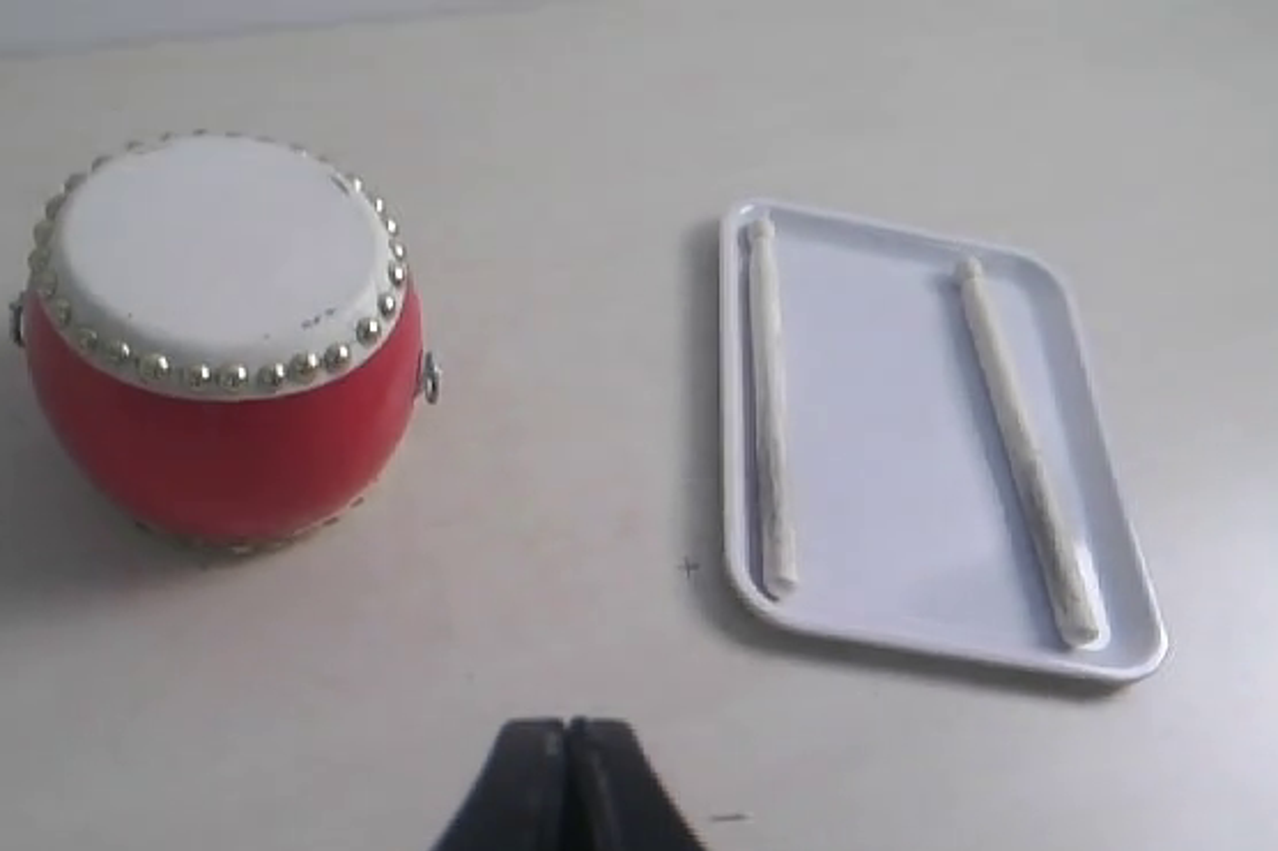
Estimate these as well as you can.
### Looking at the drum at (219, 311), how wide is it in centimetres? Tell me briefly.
That'd be about 13.3cm.

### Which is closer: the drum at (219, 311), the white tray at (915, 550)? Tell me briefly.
The drum is closest.

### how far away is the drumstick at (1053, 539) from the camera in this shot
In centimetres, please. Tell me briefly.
50.5cm or so.

